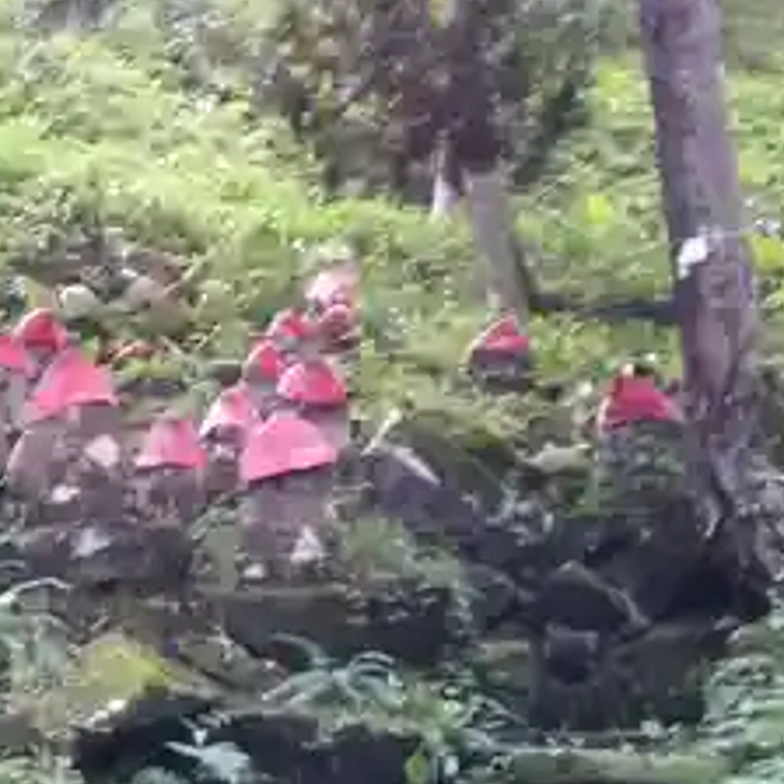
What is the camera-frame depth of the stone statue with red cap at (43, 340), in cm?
828.1
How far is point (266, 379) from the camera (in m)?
7.762
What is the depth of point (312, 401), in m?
7.328
